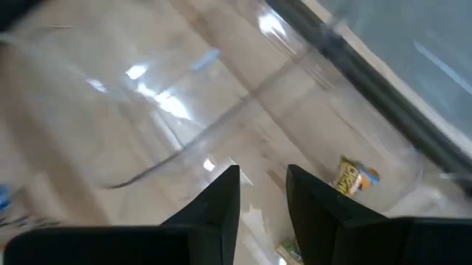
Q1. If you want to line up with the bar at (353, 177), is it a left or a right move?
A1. right

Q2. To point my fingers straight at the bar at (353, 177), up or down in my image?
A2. down

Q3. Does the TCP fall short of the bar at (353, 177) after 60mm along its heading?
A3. yes

